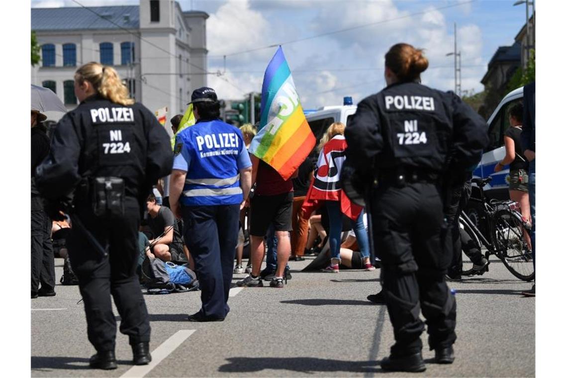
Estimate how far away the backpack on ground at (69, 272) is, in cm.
1146.9
